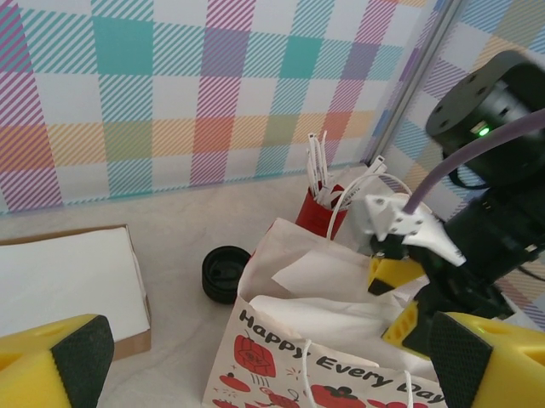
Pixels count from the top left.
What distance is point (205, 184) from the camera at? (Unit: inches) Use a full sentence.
Relative to the camera, point (205, 184) sits at a depth of 32.1 in.
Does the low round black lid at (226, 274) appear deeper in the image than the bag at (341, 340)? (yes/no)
yes
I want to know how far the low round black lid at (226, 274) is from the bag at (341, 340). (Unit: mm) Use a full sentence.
The distance from the low round black lid at (226, 274) to the bag at (341, 340) is 294 mm.
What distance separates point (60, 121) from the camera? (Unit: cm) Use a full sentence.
Point (60, 121) is at a depth of 56.1 cm.
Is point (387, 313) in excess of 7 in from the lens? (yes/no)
yes
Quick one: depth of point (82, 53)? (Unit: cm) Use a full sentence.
Relative to the camera, point (82, 53) sits at a depth of 51.2 cm.
